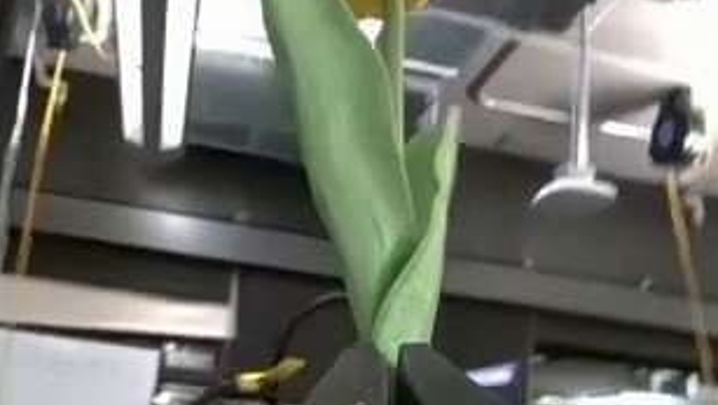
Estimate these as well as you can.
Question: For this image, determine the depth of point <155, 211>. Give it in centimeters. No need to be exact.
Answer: Around 383 cm

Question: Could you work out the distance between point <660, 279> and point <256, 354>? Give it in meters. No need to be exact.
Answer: Around 2.24 m

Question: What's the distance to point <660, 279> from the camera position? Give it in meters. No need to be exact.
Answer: Around 4.21 m

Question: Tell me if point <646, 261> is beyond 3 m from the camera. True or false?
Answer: True

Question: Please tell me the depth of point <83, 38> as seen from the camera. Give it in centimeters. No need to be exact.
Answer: Around 358 cm

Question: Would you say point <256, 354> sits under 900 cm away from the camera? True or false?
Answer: True

